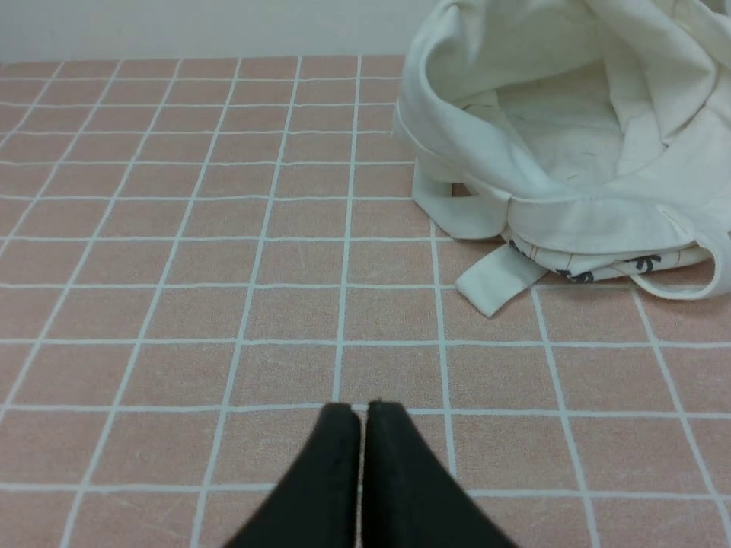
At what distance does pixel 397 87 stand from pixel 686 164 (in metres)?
0.214

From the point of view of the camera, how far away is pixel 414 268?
0.357 meters

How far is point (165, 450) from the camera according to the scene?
0.274m

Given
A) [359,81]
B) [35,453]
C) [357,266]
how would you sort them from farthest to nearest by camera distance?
[359,81] > [357,266] > [35,453]

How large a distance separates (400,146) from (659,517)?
0.898ft

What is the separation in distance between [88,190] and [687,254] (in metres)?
0.332

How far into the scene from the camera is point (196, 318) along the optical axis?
330 millimetres

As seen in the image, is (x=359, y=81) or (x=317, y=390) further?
(x=359, y=81)

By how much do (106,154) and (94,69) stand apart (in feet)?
0.441

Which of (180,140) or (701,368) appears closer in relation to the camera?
(701,368)

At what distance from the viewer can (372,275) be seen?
35.2cm

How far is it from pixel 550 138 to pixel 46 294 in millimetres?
308

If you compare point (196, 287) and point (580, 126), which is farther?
point (580, 126)

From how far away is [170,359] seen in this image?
1.015ft

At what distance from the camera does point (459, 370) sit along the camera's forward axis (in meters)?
0.305

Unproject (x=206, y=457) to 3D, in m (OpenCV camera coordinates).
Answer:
(-0.063, 0.073, 0.271)

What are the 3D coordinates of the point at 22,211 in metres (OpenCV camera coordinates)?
(-0.199, -0.036, 0.398)

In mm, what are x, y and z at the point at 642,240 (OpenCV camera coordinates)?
(124, -15, 313)

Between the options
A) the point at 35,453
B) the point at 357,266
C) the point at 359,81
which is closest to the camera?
the point at 35,453

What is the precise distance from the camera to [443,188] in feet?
1.278

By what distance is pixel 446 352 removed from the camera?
0.313 m

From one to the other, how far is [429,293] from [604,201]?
92 millimetres

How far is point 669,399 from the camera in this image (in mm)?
294
